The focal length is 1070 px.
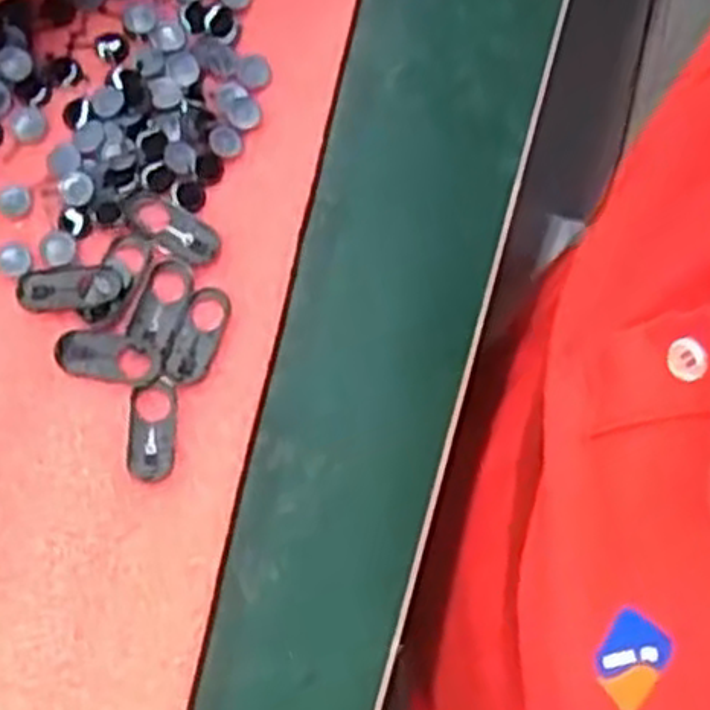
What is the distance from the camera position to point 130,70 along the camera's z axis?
1.148ft

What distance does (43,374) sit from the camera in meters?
0.323

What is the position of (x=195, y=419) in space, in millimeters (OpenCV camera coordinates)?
(-48, 20, 324)

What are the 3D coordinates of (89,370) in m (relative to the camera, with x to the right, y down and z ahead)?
(-0.080, 0.005, 0.325)

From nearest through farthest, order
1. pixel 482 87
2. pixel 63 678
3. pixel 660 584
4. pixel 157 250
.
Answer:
pixel 660 584, pixel 63 678, pixel 157 250, pixel 482 87

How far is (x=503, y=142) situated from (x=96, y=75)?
135 mm

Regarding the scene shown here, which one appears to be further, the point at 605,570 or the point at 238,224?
the point at 238,224

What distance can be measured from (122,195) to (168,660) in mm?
143

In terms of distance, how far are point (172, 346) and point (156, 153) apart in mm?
64

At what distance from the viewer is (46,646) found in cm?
30.5

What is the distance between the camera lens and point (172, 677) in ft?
0.997

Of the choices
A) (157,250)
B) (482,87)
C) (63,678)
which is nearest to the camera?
(63,678)

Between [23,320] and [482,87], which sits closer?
[23,320]

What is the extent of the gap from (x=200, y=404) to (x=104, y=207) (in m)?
0.069

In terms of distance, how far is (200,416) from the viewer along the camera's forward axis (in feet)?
1.065

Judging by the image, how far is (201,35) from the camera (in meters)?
0.353

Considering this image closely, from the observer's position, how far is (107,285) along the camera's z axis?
0.329m

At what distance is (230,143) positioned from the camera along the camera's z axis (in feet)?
1.136

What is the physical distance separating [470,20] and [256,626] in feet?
0.708

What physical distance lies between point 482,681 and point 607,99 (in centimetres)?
23.5

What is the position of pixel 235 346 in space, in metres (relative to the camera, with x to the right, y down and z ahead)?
(-0.037, -0.002, 0.329)

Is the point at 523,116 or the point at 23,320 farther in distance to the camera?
the point at 523,116

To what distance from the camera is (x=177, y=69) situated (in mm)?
350
